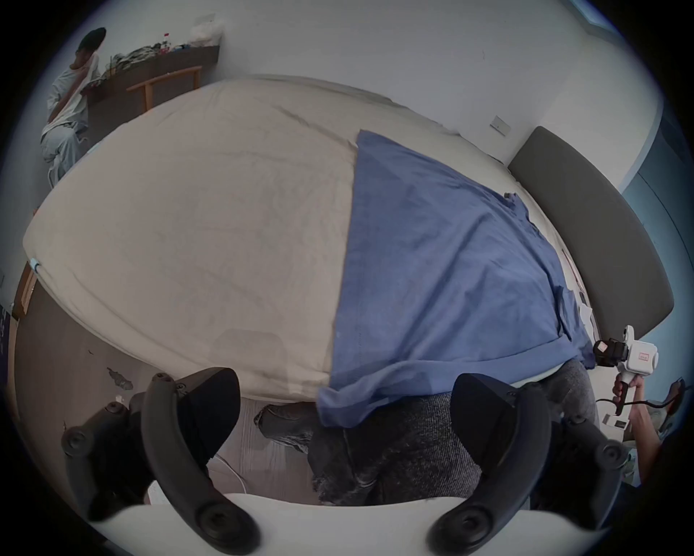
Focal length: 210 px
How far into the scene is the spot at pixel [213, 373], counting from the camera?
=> 2.6 in
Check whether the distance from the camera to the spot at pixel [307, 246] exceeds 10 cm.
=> yes
